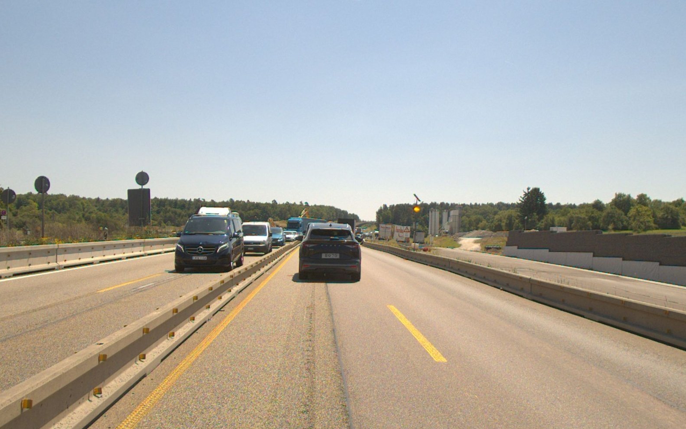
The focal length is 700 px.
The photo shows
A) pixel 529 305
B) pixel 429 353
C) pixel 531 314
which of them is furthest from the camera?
pixel 529 305

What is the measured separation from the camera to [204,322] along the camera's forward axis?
1058 centimetres

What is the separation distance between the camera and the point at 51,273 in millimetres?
22074

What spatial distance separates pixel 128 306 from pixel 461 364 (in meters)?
7.59

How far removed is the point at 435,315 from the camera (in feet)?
41.5

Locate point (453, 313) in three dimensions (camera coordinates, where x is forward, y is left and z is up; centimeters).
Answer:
(1314, -207, -176)

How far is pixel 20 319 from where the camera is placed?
11324 millimetres

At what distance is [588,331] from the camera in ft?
37.5

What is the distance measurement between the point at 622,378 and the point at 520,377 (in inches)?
45.2

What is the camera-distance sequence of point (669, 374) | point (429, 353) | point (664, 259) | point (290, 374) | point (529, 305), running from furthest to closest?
1. point (664, 259)
2. point (529, 305)
3. point (429, 353)
4. point (669, 374)
5. point (290, 374)

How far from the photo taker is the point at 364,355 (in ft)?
27.3

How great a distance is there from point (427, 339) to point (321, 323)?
6.53 feet

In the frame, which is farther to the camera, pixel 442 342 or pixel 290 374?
pixel 442 342

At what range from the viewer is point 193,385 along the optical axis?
6.69 m

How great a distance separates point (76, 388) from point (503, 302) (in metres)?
12.2

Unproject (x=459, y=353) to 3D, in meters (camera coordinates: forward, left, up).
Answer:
(8.78, -1.46, -1.65)

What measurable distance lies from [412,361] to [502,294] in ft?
34.3

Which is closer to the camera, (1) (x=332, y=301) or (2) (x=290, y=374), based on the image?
(2) (x=290, y=374)

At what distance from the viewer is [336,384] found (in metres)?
6.90

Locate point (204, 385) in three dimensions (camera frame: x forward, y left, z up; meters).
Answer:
(6.69, 1.33, -1.56)

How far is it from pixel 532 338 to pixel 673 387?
3085 mm

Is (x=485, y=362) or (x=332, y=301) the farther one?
(x=332, y=301)

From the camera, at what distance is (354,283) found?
19.5m
